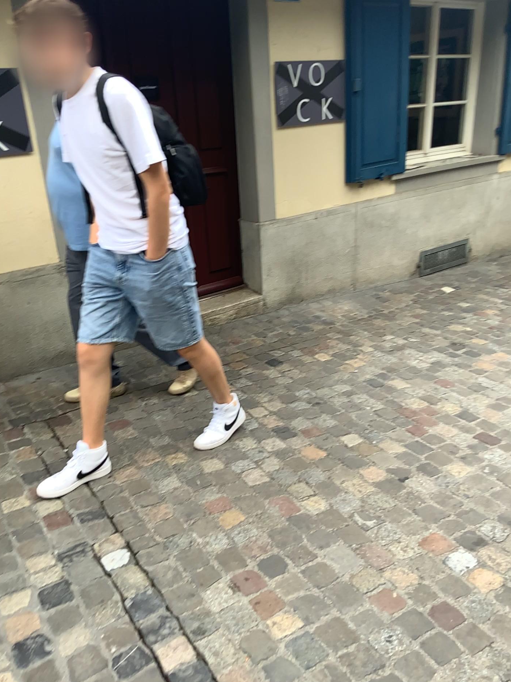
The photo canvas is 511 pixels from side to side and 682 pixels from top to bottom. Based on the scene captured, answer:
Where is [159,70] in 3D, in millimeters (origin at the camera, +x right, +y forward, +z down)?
(-562, 3381, -1577)

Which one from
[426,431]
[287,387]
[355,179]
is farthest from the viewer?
[355,179]

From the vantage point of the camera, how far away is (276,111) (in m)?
3.73

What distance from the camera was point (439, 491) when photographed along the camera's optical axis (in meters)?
2.21

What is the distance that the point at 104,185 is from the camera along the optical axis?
1821mm

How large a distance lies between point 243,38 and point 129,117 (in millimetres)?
2193

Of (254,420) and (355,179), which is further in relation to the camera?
(355,179)

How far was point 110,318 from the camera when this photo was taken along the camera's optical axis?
212cm

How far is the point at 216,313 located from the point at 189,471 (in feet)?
5.75

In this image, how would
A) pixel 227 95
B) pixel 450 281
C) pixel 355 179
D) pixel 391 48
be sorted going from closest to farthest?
pixel 227 95 < pixel 391 48 < pixel 355 179 < pixel 450 281

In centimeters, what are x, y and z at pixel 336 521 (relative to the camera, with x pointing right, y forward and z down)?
(29, 206, 64)

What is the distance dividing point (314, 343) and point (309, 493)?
1541 millimetres

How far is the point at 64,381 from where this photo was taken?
10.1ft

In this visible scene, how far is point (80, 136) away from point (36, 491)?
4.22 feet

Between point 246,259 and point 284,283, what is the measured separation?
341 millimetres

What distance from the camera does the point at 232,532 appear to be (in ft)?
6.56

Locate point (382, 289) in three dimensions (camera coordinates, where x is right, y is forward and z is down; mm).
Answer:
(1030, 4690, -419)

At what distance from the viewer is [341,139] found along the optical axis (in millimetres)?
4264

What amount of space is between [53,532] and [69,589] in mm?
285

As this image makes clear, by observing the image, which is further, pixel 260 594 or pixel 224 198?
pixel 224 198

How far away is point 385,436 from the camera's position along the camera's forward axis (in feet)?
8.54

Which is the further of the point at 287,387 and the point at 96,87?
the point at 287,387

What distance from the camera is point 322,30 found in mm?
3682
